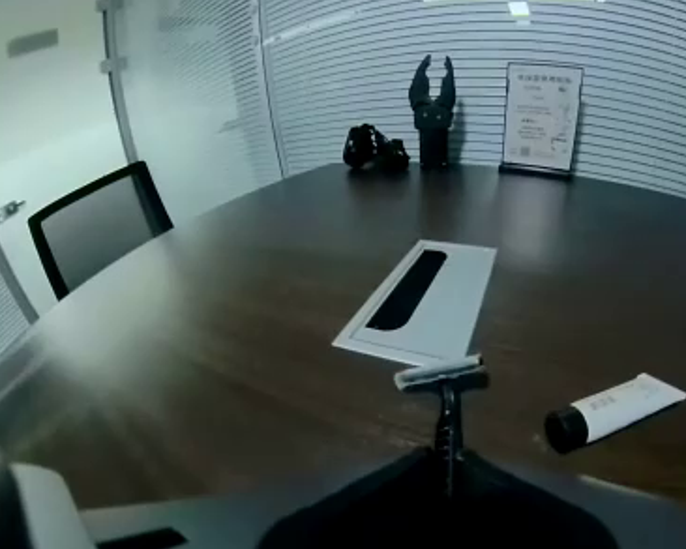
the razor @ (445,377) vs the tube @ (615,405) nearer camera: the tube
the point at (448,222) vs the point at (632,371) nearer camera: the point at (632,371)
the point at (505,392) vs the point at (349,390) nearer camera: the point at (505,392)
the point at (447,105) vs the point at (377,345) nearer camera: the point at (377,345)
